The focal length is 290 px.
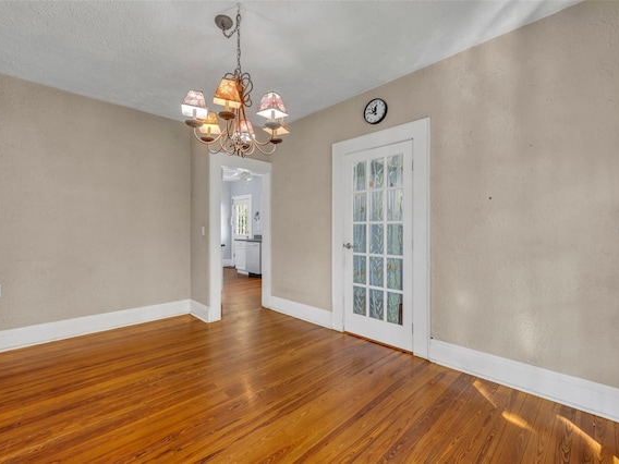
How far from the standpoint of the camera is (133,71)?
104 inches

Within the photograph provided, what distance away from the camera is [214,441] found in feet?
5.22

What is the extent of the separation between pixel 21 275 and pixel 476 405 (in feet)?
13.3

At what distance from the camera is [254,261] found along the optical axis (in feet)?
22.4

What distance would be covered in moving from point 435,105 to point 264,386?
2.71 m

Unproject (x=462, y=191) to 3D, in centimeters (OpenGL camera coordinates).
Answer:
(126, 34, -248)

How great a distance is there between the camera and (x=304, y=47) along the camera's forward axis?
236 centimetres

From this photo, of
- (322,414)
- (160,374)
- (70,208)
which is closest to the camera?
(322,414)

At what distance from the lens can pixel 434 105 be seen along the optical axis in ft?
8.62

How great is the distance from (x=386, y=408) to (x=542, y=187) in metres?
1.85

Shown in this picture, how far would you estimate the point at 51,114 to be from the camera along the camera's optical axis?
2.93m

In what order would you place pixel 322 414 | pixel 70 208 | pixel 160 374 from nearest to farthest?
1. pixel 322 414
2. pixel 160 374
3. pixel 70 208

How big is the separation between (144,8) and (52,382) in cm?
276

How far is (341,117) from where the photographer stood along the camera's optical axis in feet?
11.0

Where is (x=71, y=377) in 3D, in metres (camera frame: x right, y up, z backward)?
(-1.86, -1.14, -2.25)

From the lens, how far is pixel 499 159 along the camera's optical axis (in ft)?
7.52

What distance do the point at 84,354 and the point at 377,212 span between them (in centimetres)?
309

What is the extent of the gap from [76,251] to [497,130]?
13.6ft

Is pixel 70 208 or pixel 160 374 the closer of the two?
pixel 160 374

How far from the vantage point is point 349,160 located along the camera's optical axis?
326 centimetres

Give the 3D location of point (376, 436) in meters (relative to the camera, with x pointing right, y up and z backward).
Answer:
(0.37, -1.15, -1.67)

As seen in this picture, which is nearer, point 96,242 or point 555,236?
point 555,236

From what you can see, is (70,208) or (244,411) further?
(70,208)
